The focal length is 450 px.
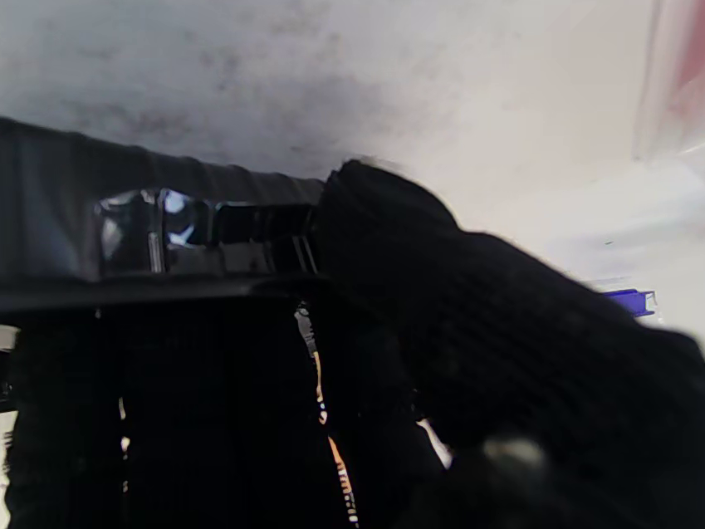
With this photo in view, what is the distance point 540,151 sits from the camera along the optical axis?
175 mm

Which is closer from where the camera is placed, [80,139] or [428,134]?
[80,139]

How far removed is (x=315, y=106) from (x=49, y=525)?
0.103 meters

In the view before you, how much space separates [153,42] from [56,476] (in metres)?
0.081

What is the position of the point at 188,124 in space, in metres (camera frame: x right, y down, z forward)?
(-0.038, -0.033, 0.105)

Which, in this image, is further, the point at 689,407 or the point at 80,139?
the point at 80,139

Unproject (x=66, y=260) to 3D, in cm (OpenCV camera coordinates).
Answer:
(-5.1, -0.1, 7.6)

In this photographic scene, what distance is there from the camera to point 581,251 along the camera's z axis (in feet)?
1.155

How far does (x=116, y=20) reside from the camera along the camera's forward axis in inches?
3.04

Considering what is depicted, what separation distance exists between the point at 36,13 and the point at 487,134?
0.409ft

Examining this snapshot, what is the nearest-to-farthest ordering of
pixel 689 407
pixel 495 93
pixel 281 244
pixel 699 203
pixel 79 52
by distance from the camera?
pixel 689 407
pixel 79 52
pixel 281 244
pixel 495 93
pixel 699 203

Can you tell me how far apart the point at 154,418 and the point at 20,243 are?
0.039 m

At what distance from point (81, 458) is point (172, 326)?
1.16 inches

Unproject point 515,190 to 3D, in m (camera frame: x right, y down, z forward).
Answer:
(0.070, -0.032, 0.204)

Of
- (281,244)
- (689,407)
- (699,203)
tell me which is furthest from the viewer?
(699,203)

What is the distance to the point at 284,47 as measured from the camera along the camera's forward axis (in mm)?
95

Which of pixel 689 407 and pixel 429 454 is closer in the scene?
pixel 689 407

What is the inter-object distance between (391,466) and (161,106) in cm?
9.2

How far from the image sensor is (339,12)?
0.091 meters

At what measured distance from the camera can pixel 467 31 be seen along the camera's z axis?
0.107 meters

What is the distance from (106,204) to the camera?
87 millimetres

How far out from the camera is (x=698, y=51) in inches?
5.69

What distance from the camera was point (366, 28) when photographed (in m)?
0.097
